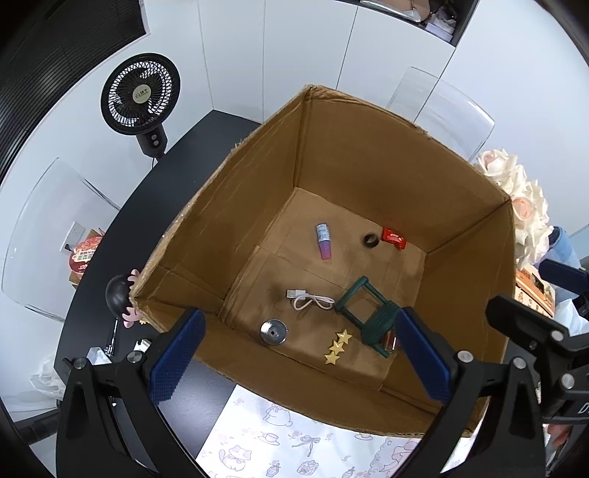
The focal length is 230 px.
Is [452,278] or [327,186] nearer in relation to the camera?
[452,278]

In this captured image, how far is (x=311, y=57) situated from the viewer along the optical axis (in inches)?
30.58

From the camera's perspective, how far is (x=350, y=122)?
227 mm

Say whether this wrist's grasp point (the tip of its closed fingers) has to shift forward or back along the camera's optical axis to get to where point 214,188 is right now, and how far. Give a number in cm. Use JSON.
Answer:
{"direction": "forward", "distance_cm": 3.0}

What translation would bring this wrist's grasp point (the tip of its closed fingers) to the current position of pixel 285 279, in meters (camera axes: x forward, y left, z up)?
(0.196, 0.019, -0.018)

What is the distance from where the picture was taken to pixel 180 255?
0.160m

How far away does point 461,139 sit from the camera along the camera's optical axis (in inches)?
28.22

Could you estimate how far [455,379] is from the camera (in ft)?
0.183

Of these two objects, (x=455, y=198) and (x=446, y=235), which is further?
(x=446, y=235)

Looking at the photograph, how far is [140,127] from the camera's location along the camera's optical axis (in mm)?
420

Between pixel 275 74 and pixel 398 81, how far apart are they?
61.2 centimetres

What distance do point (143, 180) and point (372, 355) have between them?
539 millimetres

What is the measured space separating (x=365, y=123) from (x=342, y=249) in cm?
19.5

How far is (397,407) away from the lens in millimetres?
173

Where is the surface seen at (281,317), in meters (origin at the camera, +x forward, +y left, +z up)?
(0.306, 0.024, -0.105)

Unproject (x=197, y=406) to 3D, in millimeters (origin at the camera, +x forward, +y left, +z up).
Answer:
(252, 153, -248)

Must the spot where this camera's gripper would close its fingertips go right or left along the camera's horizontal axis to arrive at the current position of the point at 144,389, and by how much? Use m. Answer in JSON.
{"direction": "left", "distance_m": 0.050}

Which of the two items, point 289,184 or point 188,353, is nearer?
point 188,353

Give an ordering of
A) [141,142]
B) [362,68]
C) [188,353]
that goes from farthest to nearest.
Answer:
[362,68]
[141,142]
[188,353]

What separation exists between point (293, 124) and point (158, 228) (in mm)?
293

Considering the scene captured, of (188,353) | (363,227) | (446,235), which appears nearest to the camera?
(188,353)

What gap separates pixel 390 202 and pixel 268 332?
254mm

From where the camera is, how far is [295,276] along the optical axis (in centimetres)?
32.9

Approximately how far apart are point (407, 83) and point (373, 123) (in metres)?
0.654

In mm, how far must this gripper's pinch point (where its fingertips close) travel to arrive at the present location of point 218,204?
111

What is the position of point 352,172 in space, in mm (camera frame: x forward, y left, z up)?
(296, -75, 98)

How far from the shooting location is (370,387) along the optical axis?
27.8cm
